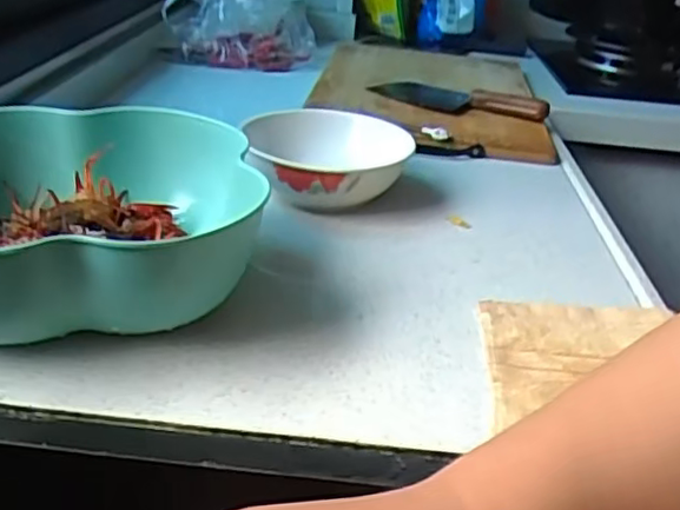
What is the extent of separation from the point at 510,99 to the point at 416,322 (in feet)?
1.631

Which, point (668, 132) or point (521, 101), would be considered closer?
point (521, 101)

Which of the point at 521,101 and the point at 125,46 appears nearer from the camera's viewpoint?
the point at 521,101

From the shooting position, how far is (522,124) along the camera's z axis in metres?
0.912

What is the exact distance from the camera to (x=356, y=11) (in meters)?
1.346

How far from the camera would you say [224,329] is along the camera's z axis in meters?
0.479

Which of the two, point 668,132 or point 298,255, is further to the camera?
point 668,132

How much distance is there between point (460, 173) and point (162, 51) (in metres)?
0.542

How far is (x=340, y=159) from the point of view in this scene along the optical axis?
0.781 meters

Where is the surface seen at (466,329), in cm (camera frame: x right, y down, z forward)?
(8.8, 5.2, 51.1)

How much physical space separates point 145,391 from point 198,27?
2.603 feet

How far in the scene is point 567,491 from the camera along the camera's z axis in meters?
0.221

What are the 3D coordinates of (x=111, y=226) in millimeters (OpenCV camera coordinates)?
(-166, -21, 530)

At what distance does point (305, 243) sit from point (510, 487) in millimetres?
401

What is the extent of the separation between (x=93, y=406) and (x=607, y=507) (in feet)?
0.944

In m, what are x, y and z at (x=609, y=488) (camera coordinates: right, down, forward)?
(0.084, 0.073, 0.228)

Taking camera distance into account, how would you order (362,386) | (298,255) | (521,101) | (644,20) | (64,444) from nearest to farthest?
(64,444) → (362,386) → (298,255) → (521,101) → (644,20)

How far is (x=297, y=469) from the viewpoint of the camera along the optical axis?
0.387 m

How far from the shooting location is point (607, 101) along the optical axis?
1.068 meters

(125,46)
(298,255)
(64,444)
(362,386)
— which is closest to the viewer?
(64,444)

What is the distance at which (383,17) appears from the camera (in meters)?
1.381

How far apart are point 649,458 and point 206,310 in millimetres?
292

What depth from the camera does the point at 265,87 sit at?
1.072m
